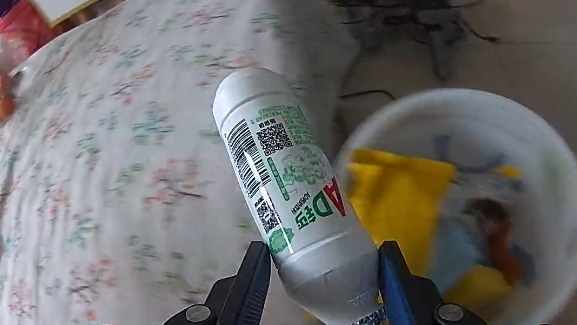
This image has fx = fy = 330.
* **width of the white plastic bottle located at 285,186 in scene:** 0.033 metres
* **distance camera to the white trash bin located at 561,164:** 0.201 metres
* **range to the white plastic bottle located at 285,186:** 0.113 metres
